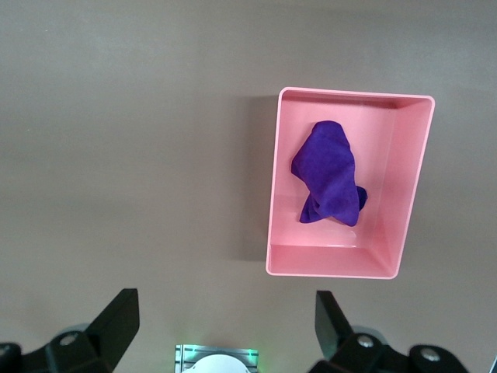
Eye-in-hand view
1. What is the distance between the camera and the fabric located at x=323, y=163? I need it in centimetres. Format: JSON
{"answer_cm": 54.7}
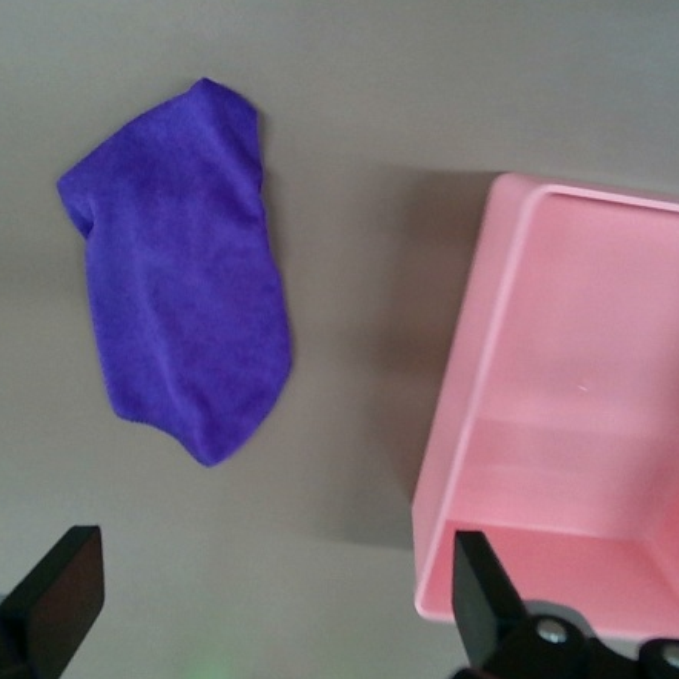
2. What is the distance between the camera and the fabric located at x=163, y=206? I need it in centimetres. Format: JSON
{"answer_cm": 39.8}
